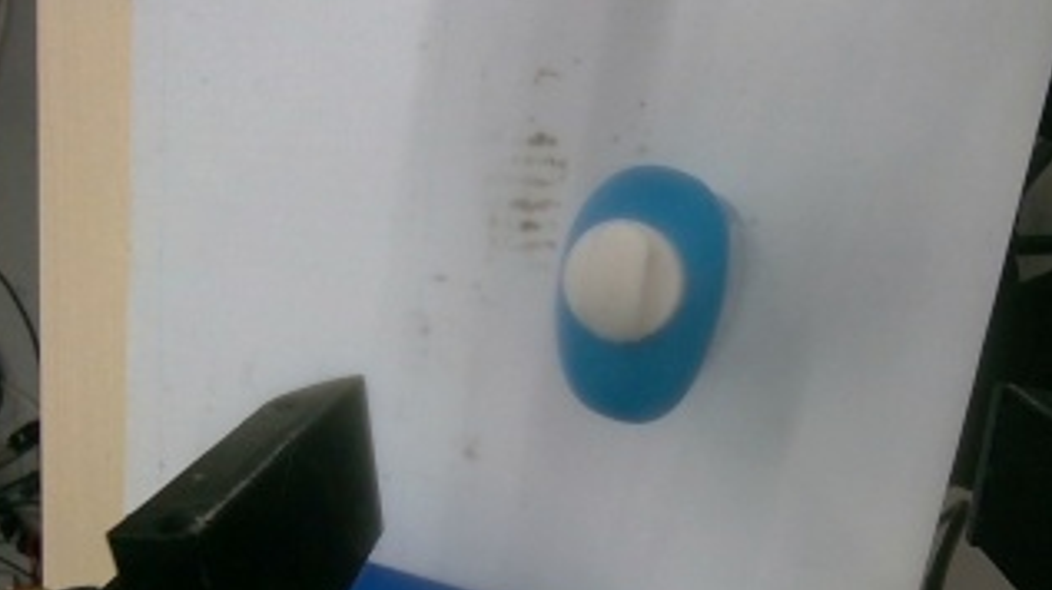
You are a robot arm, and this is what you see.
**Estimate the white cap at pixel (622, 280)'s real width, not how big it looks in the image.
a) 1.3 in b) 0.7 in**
a)

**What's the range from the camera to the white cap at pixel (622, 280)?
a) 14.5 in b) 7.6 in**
b)

